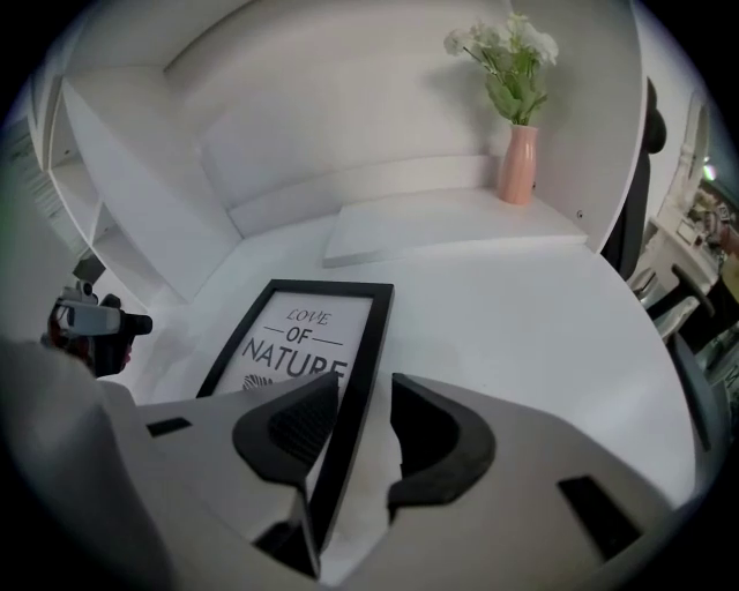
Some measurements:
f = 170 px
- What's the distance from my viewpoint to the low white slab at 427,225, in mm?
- Its depth is about 217 millimetres.
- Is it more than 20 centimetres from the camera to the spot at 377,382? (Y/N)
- N
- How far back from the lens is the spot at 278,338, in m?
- About 0.146 metres from the camera.
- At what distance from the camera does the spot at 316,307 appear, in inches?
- Roughly 6.4 inches from the viewpoint.
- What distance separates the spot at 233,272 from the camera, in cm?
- Approximately 27.1 centimetres.
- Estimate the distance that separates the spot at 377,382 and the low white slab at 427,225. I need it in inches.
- Around 7.8 inches, point to point.
